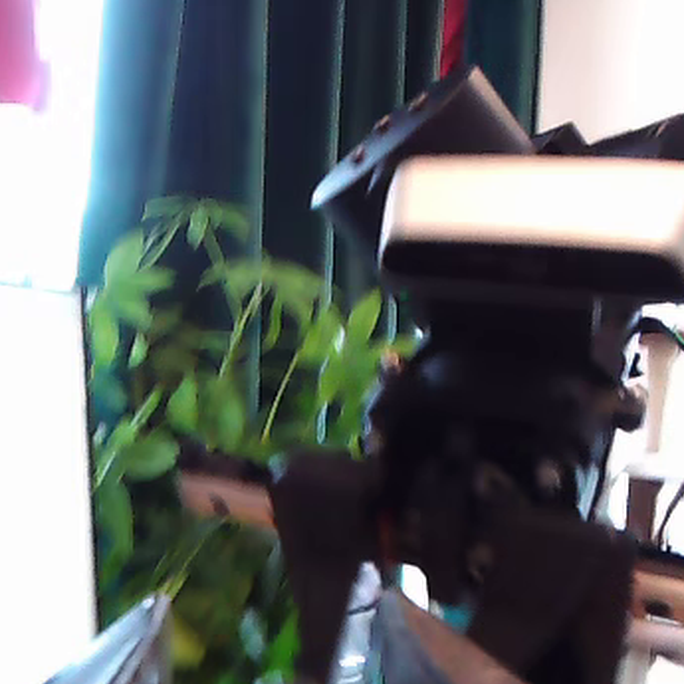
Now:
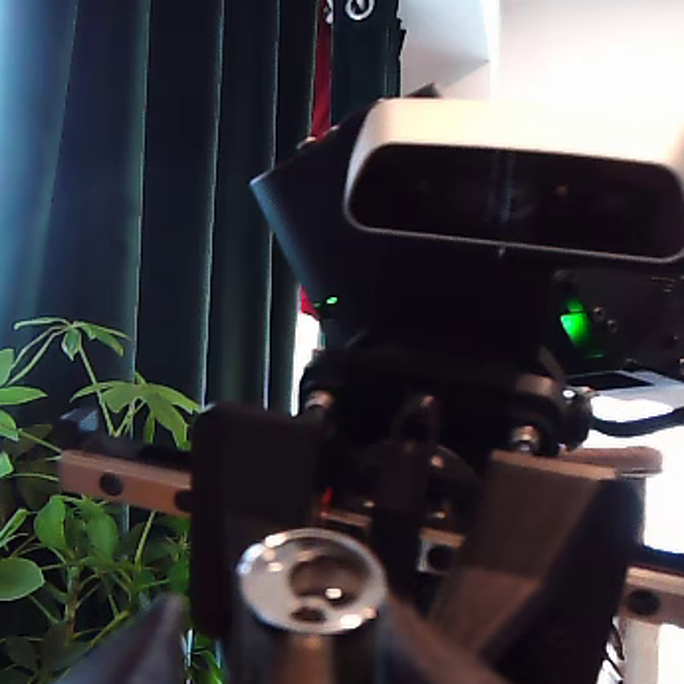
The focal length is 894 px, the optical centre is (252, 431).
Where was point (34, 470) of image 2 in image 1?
[166, 357]
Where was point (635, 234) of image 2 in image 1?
moved
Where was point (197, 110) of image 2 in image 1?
out of view
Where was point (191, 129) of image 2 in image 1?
out of view
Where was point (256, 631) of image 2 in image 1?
on the gripper
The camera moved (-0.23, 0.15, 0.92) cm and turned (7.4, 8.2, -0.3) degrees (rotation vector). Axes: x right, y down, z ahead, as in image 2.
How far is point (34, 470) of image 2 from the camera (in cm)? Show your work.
In image 1: (166, 357)
Lens distortion: small
With the camera's turn undone = (166, 357) rotated by (-7.4, -8.2, 0.3) degrees = (34, 472)
Disparity in y = 472 - 470 = 2 px, too small to triangulate
Estimated depth ≈ 89.8 cm
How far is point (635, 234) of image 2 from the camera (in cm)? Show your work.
In image 1: it moved, so can't triangulate
Estimated depth ≈ 19.8 cm
